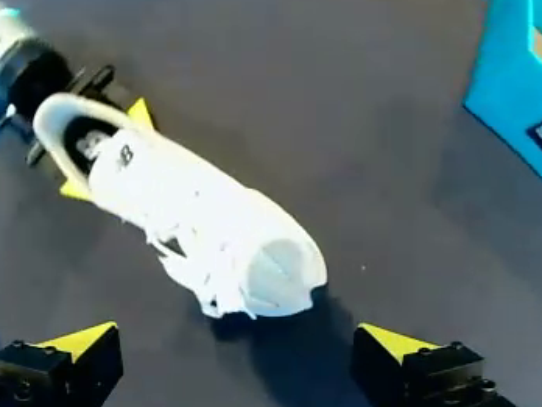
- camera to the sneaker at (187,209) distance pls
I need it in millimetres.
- 231 millimetres
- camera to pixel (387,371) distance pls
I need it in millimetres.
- 91 millimetres
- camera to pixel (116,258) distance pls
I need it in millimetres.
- 314 millimetres
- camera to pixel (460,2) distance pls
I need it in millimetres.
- 387 millimetres
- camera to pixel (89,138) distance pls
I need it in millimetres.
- 289 millimetres
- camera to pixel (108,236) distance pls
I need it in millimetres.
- 317 millimetres
